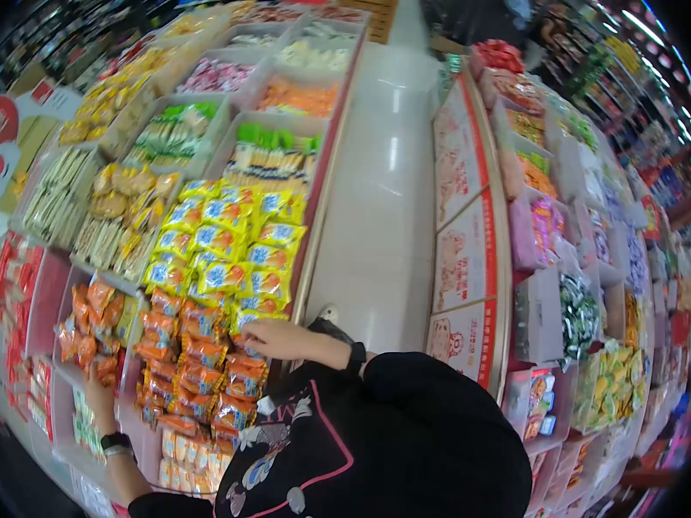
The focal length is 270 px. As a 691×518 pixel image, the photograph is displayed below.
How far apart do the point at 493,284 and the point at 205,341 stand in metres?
0.94

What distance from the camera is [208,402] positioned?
0.42m

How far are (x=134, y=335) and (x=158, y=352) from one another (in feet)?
0.26

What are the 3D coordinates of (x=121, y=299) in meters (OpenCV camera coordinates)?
(-0.516, 0.094, 0.448)

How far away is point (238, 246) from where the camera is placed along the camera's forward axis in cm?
49.6

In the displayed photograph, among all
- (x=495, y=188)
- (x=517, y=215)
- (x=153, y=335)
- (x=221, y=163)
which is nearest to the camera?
(x=153, y=335)

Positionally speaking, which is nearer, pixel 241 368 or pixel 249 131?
pixel 241 368

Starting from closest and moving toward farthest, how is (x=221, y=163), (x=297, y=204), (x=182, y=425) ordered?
(x=182, y=425) → (x=297, y=204) → (x=221, y=163)

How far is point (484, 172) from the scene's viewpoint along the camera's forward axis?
3.471 ft

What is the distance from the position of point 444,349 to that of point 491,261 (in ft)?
1.53

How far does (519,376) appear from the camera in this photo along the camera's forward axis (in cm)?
64.1

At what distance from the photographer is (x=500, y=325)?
759mm

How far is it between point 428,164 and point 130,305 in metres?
1.93

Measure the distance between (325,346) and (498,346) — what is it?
2.178 feet

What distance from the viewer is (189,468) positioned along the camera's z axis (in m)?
0.45

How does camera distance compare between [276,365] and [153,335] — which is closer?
[153,335]

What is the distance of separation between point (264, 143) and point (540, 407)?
1261mm

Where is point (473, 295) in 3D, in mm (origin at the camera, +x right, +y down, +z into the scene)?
(542, 151, 1027)

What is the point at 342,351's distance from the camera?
1.239 feet

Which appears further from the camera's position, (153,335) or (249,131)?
(249,131)

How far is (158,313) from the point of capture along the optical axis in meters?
0.43

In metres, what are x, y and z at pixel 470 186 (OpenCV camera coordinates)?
(0.627, -0.359, 1.190)

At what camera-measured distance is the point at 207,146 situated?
2.031ft
